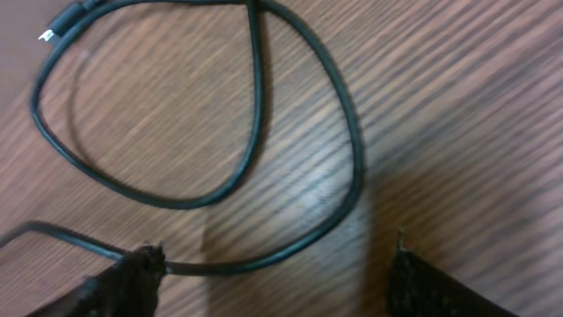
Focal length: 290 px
Give me the in-plane correction for aiming the gripper at the small plug at column 55, row 32.
left: 130 mm / up: 69 mm
The small plug at column 55, row 32 — depth?
163 mm
